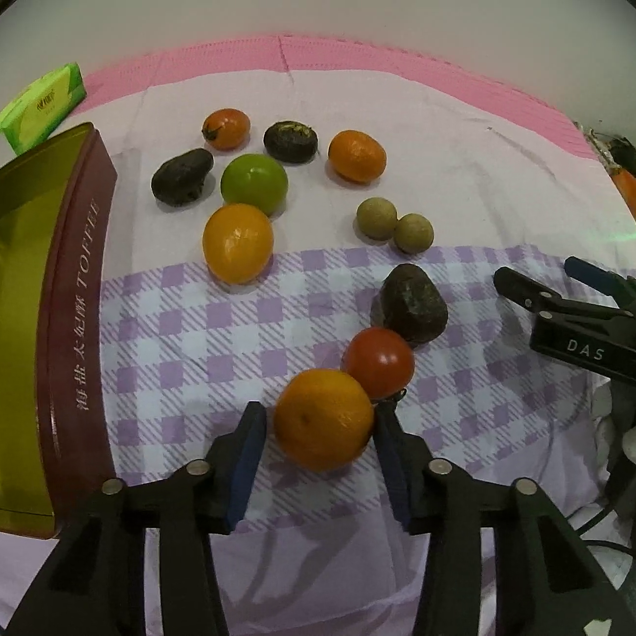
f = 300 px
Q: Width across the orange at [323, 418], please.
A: 37mm.
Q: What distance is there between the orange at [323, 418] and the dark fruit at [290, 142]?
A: 167mm.
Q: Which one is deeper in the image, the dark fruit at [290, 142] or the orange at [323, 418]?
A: The dark fruit.
